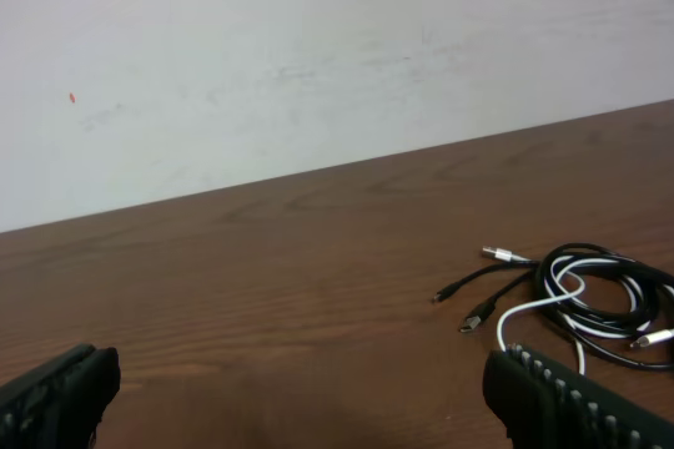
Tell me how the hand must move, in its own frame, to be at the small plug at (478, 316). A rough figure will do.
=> right by 136 millimetres; down by 130 millimetres; forward by 181 millimetres
